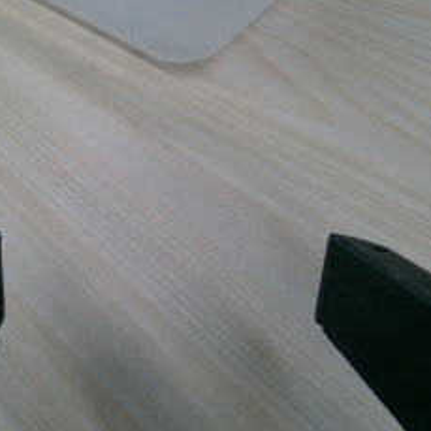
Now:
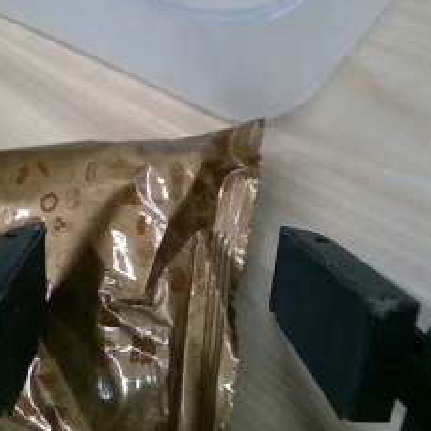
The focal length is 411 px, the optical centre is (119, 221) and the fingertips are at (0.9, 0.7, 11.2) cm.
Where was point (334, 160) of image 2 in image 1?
[230, 98]
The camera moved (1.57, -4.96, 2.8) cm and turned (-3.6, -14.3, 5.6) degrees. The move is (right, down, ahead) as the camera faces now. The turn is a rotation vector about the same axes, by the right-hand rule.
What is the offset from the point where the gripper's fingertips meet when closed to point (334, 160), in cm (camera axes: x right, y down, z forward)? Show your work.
Match in image 1: (230, 98)
Lens distortion: small
Corrected for the turn = (230, 98) rotated by (3.6, 14.3, -5.6) degrees = (339, 37)
Disparity in y = 37 - 160 = -123 px
Pixels from centre = 37 - 221 = -184 px
Depth = (focal length · move down - pixels from centre · move ahead) / disparity = (411 · (-4.96) - (-184) · 2.8) / (-123) = (-2038.56 - (-515.2)) / (-123) = -1523.36 / (-123) = 12.4 cm
Right of the camera = (x - centre x) · depth / focal length = (334 - 119) · 12.4 / 411 = 6.5 cm
Down from the camera = (y - centre y) · depth / focal length = (160 - 221) · 12.4 / 411 = -1.8 cm
From the fingertips = (right, down, depth) - fingertips = (6.5, -1.8, 12.4) - (0.9, 0.7, 11.2) = (5.6, -2.5, 1.2) cm
Between the fingers? no
